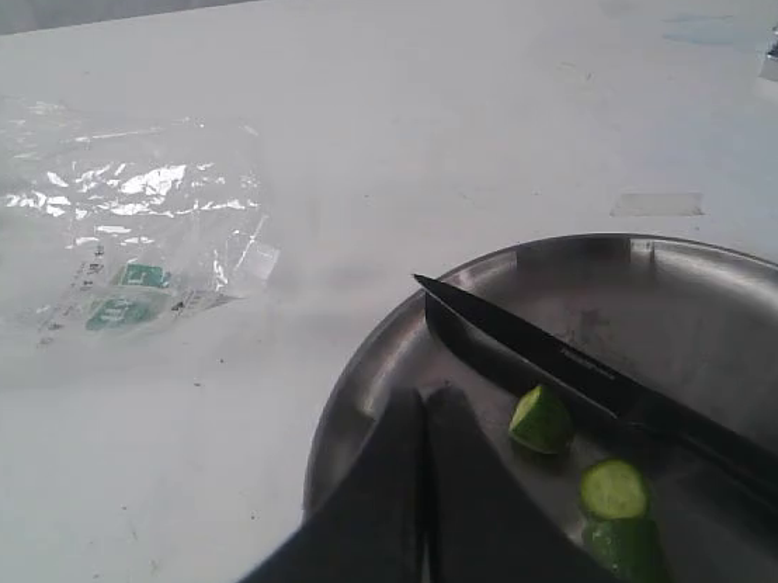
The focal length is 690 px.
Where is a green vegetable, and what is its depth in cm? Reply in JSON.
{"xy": [541, 426], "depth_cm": 26.3}
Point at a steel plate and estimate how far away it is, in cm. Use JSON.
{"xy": [742, 337], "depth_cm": 30.5}
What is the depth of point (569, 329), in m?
0.316
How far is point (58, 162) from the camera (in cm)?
40.1
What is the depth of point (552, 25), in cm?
57.4
